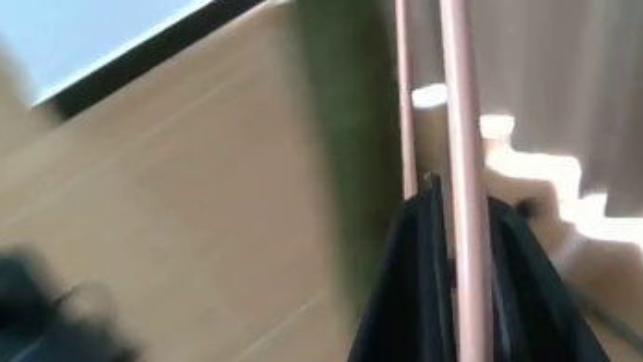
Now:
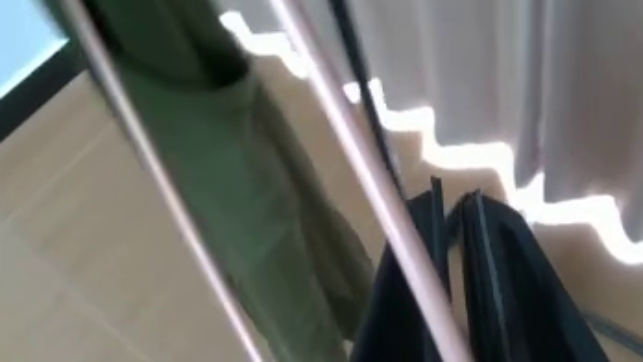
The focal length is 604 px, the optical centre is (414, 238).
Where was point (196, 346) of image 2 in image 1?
[257, 286]
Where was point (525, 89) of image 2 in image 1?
[598, 101]
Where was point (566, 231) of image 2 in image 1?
[614, 248]
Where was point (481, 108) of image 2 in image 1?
[553, 121]
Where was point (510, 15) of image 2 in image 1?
[594, 28]
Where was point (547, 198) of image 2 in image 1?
[607, 213]
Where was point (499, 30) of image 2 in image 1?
[582, 41]
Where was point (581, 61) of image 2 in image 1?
out of view
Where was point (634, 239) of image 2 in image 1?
out of view
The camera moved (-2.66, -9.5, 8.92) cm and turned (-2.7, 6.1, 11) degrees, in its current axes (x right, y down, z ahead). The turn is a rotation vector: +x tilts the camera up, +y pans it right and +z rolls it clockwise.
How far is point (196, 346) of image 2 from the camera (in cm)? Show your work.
Match in image 1: (257, 286)
Lens distortion: small
With the camera's turn undone = (257, 286) rotated by (2.7, -6.1, -11) degrees = (197, 295)
Disparity in y = 295 − 346 = -51 px
Pixels from centre = 295 − 238 = 57 px
Depth = (focal length × move down − pixels from centre × move ahead) / disparity = (604 × (-9.5) − 57 × 8.92) / (-51) = (-5738 − 508.44) / (-51) = -6246.44 / (-51) = 122.5 cm
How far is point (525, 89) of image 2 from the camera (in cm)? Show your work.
Match in image 1: (598, 101)
Lens distortion: small
With the camera's turn undone = (598, 101) rotated by (2.7, -6.1, -11) degrees = (500, 48)
Disparity in y = 48 − 89 = -41 px
Pixels from centre = 48 − 238 = -190 px
Depth = (focal length × move down − pixels from centre × move ahead) / disparity = (604 × (-9.5) − (-190) × 8.92) / (-41) = (-5738 − (-1694.8)) / (-41) = -4043.2 / (-41) = 98.6 cm
